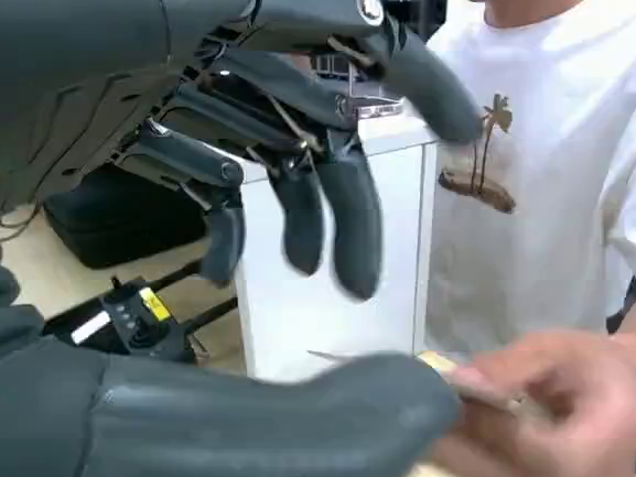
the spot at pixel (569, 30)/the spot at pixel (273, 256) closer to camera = the spot at pixel (273, 256)
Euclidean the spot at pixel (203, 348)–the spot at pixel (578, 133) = 0.480 m
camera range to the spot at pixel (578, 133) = 0.519 m
